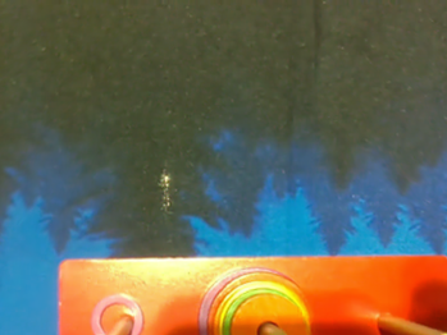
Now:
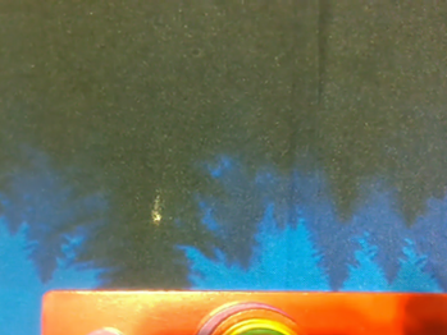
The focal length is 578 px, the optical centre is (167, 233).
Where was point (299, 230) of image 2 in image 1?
[297, 199]
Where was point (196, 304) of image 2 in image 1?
[202, 270]
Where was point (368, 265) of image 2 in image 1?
[364, 231]
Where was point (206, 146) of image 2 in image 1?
[209, 121]
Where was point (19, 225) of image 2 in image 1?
[34, 200]
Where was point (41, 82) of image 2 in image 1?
[51, 64]
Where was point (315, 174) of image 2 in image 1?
[313, 145]
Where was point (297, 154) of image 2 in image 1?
[295, 126]
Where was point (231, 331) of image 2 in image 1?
[235, 293]
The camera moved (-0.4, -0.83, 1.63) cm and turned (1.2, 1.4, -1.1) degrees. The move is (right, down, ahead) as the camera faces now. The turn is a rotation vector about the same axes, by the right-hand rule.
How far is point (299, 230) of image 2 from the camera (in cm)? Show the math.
In image 1: (297, 199)
Lens distortion: small
Corrected for the turn = (297, 199) rotated by (-1.2, -1.4, 1.1) degrees = (283, 214)
Parallax in x = 283 - 299 = -16 px
Pixels from centre = 283 - 167 = 116 px
Depth = (focal length * move right - pixels from centre * move ahead) / parallax = (578 * (-0.4) - 116 * 1.63) / (-16) = (-231.2 - 189.08) / (-16) = -420.28 / (-16) = 26.3 cm
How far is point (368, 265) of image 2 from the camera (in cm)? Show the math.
In image 1: (364, 231)
Lens distortion: small
Corrected for the turn = (364, 231) rotated by (-1.2, -1.4, 1.1) degrees = (348, 247)
Parallax in x = 348 - 368 = -20 px
Pixels from centre = 348 - 167 = 181 px
Depth = (focal length * move right - pixels from centre * move ahead) / parallax = (578 * (-0.4) - 181 * 1.63) / (-20) = (-231.2 - 295.03) / (-20) = -526.23 / (-20) = 26.3 cm
